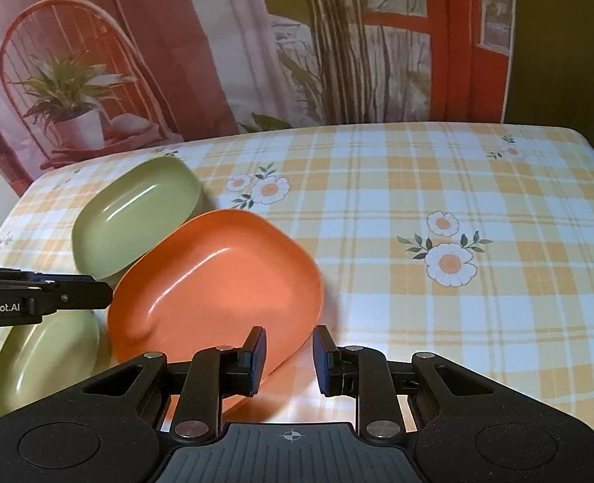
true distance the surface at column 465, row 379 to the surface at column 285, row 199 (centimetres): 25
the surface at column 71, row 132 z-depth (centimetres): 53
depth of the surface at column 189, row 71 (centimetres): 42
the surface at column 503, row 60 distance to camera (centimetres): 30
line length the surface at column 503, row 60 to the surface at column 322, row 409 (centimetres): 42
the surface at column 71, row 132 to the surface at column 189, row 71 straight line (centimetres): 33
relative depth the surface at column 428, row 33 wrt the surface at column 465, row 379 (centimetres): 23
